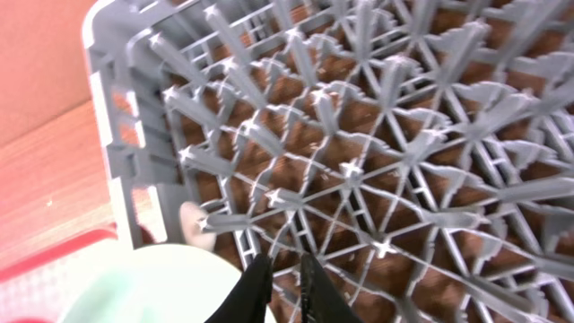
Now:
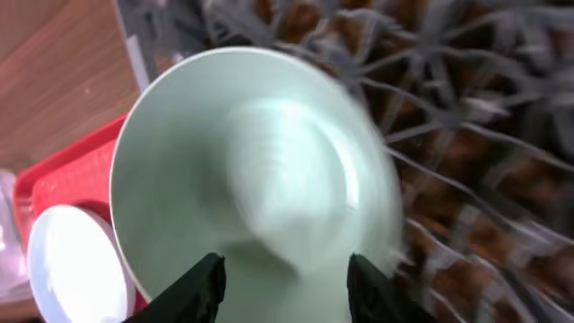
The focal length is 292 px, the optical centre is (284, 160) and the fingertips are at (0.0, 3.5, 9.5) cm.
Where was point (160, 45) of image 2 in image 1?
[138, 180]
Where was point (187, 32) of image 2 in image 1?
[161, 163]
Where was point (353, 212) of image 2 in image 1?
out of view
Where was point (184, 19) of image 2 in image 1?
[159, 154]
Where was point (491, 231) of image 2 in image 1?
out of view
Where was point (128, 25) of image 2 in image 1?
[113, 167]
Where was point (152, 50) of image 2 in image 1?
[131, 186]
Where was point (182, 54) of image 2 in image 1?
[155, 185]
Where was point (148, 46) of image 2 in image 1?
[128, 183]
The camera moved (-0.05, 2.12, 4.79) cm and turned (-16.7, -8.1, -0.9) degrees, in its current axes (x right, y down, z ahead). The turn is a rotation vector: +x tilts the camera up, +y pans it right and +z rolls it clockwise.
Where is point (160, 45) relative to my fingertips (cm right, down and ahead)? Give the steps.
In image 1: (138, 180)
Lens distortion: small
Without the rotation = (138, 180) rotated by (16.7, 8.1, 0.9) degrees = (184, 93)
Parallax in y = 93 - 45 = 48 px
Pixels from centre = 93 - 160 = -67 px
Depth = (focal length * move down - pixels from centre * move ahead) / parallax = (292 * 2.12 - (-67) * 4.79) / 48 = (619.04 - (-320.93)) / 48 = 939.97 / 48 = 19.6 cm
Right of the camera = (x - centre x) * depth / focal length = (160 - 284) * 19.6 / 292 = -8.3 cm
Down from the camera = (y - centre y) * depth / focal length = (45 - 160) * 19.6 / 292 = -7.7 cm
From the fingertips = (right, down, depth) - fingertips = (-8.3, -7.7, 19.6) - (0.0, 3.5, 9.5) = (-8.3, -11.2, 10.1) cm
Between the fingers? no
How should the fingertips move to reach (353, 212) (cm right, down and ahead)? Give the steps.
In image 1: out of view, so can't triangulate
Estimated depth: about 13.6 cm
Right of the camera = (x - centre x) * depth / focal length = (353 - 284) * 13.6 / 292 = 3.2 cm
Down from the camera = (y - centre y) * depth / focal length = (212 - 160) * 13.6 / 292 = 2.4 cm
From the fingertips = (right, down, depth) - fingertips = (3.2, 2.4, 13.6) - (0.0, 3.5, 9.5) = (3.2, -1.1, 4.1) cm
Between the fingers? no
